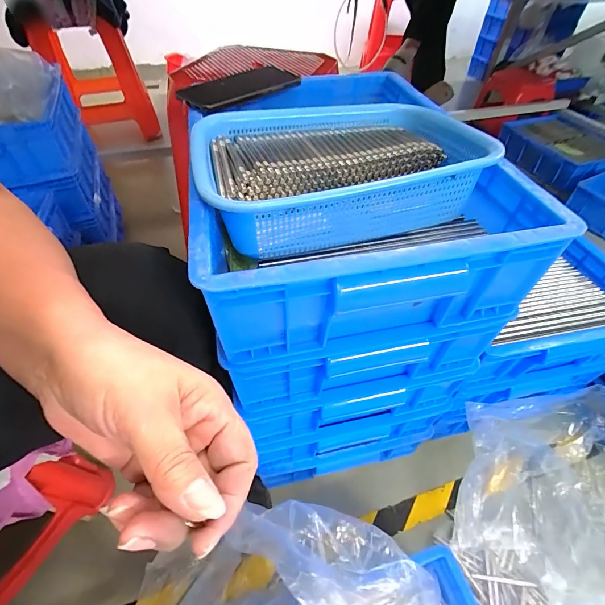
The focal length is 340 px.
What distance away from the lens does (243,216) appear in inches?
10.59

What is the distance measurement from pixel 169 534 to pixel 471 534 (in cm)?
55.6

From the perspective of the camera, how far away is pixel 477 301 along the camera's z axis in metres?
0.33

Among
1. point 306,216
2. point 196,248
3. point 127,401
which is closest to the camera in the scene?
point 127,401

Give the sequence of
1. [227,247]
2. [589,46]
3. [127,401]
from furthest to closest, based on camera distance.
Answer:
[589,46], [227,247], [127,401]

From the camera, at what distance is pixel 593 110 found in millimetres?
1633

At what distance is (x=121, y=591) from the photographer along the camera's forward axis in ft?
1.66

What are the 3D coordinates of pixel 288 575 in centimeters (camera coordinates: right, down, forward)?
(-1.3, 23.9, 29.8)

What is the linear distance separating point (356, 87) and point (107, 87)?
1345 mm

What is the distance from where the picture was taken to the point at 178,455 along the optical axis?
0.16 m

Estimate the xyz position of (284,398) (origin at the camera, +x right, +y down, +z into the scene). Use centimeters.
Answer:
(-2.0, 10.8, 38.1)

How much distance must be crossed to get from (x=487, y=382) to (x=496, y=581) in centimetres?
29.0

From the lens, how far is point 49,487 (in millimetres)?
483

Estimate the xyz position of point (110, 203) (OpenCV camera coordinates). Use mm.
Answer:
(-529, -273, 935)

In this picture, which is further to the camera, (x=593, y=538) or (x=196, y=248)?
(x=593, y=538)

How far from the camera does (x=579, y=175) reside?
125.2 cm

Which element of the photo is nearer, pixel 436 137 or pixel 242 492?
pixel 242 492

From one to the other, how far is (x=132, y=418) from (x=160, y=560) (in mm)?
483

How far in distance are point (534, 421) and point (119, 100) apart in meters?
1.67

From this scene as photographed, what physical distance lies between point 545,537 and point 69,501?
732 mm

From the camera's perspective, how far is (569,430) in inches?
23.61

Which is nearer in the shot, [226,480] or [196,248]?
[226,480]

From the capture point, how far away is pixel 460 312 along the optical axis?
33.8 centimetres
